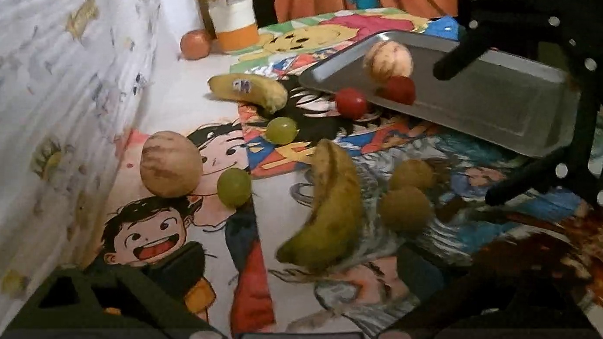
the small banana at pixel [250, 90], width
(Unit: centimetres) Digits only. -> 3.1
How far is the printed white fabric from where the picture was taken? (Unit: centimetres) Digits only. -> 14.6
Compare the depth of the brown round fruit at pixel [170, 171] and the metal tray. Which is farther? -> metal tray
What's nearer the camera in this picture, the small banana at pixel [250, 90] or the large banana at pixel [328, 210]? -> large banana
I want to know how far the brown round fruit at pixel [170, 171] is from the pale round fruit at pixel [387, 60]. (Unit: centimetres) Digits only. -> 22.0
